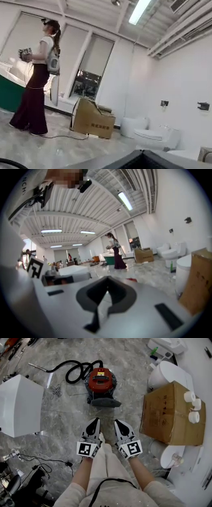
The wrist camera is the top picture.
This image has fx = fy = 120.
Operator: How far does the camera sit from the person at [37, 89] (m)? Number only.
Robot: 1.68
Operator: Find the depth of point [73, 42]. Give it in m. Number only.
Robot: 3.88
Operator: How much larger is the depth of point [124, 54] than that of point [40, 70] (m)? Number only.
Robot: 2.21
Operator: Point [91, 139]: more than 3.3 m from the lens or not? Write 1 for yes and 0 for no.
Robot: 0
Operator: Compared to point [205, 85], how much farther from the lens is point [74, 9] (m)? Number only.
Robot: 2.00
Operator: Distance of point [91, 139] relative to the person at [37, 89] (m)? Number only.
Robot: 1.25
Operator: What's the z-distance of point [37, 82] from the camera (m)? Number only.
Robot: 1.66
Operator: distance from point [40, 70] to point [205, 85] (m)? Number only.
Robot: 2.48
